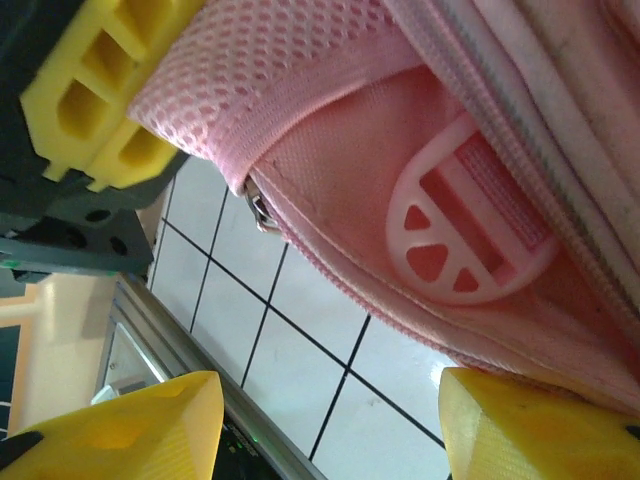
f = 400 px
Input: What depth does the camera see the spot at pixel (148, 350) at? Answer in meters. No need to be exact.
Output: 0.52 m.
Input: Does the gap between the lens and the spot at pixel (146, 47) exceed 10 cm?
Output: No.
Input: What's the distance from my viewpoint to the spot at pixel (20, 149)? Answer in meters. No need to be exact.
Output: 0.08 m.
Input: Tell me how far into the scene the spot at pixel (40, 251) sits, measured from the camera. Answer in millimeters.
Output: 110 mm.
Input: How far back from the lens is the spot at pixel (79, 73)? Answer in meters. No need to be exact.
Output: 0.07 m.
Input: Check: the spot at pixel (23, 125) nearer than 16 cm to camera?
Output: Yes.
